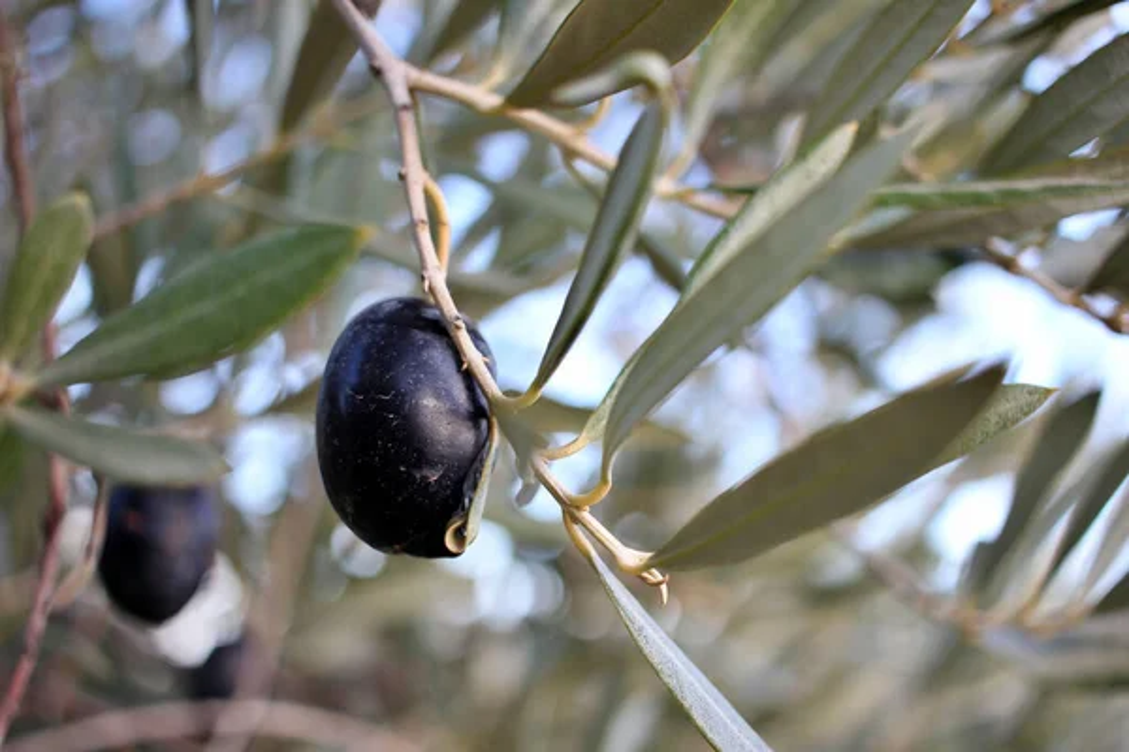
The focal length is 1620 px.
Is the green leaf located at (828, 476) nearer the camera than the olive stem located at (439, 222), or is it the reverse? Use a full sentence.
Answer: In the depth comparison of the green leaf located at (828, 476) and the olive stem located at (439, 222), the closer one is the green leaf.
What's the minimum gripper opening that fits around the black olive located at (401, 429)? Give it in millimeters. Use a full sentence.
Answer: A grasp on the black olive located at (401, 429) requires a jaw opening of about 16 mm.
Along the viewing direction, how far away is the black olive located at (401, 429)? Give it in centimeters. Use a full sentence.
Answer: The black olive located at (401, 429) is at a depth of 15.4 cm.
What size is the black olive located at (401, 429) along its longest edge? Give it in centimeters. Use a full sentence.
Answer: Taking its longest dimension, the black olive located at (401, 429) measures about 2.4 cm.
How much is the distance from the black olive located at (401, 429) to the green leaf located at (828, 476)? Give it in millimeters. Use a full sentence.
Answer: Measured point to point, the black olive located at (401, 429) and the green leaf located at (828, 476) are 42 mm apart.
